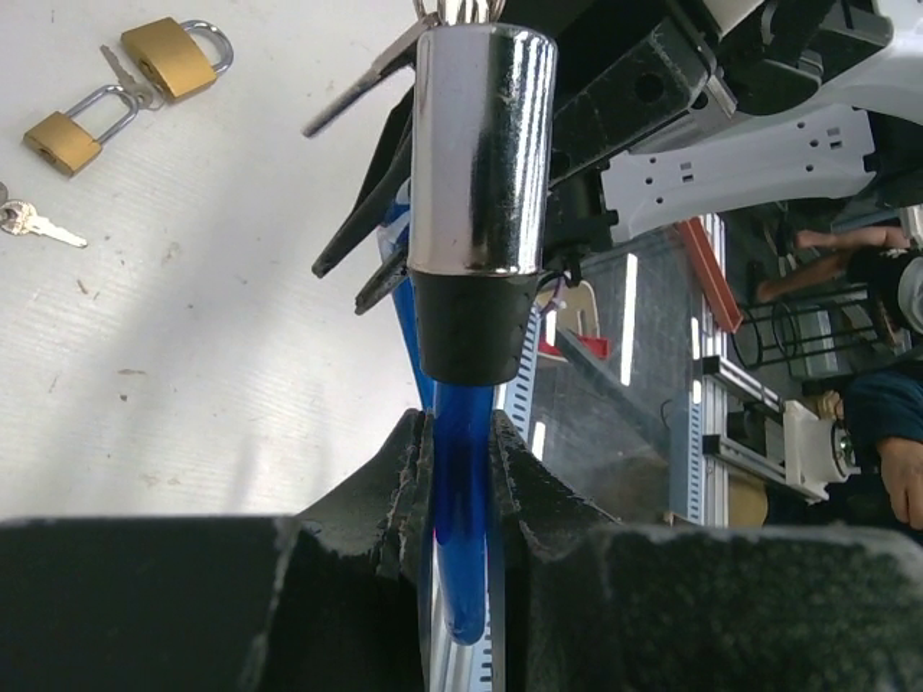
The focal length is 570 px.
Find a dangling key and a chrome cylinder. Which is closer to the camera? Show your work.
Dangling key: at (20, 219), depth: about 32.0 cm
Chrome cylinder: at (485, 75), depth: about 9.9 cm
Depths: 9.9 < 32.0
Closer: chrome cylinder
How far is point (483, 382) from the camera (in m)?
0.12
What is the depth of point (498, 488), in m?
0.09
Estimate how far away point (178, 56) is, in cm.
38.2
